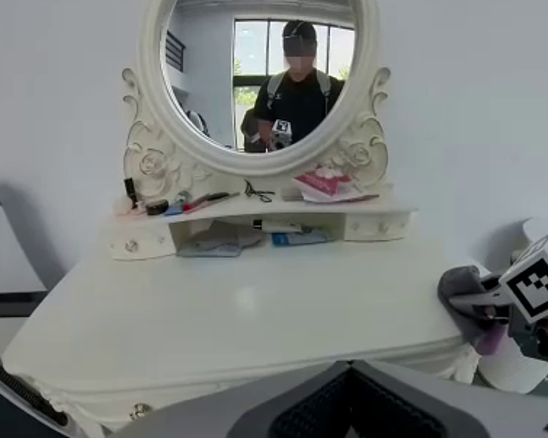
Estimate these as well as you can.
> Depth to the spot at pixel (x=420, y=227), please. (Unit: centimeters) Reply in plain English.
It's roughly 54.6 cm from the lens.
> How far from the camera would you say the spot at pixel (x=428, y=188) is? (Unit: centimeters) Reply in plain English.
Somewhere near 58.6 cm.
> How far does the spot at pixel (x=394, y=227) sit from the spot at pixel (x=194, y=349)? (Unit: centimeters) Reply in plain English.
I get 47.1 cm.
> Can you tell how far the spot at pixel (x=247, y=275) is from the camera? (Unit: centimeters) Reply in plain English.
Roughly 40.7 cm from the viewpoint.
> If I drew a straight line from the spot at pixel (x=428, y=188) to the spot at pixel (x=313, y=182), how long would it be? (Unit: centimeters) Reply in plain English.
I get 41.1 cm.
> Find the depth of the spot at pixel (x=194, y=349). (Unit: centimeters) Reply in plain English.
Close to 26.5 cm.
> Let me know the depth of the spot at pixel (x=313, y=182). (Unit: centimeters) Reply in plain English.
It's roughly 47.5 cm from the lens.
